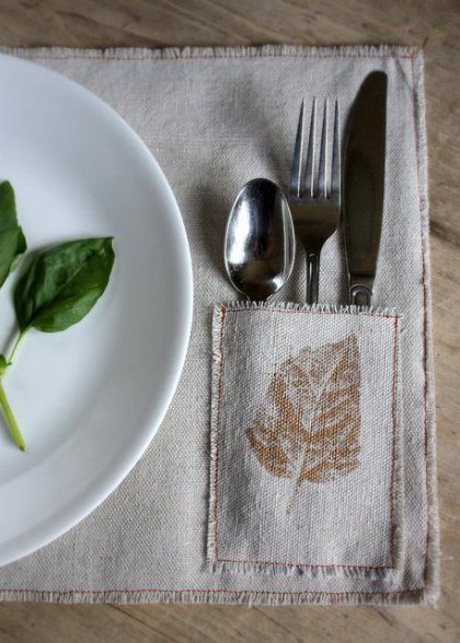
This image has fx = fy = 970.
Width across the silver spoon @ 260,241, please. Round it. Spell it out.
Four centimetres

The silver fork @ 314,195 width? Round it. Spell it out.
Three centimetres

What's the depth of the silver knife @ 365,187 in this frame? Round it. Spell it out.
Fifty-four centimetres

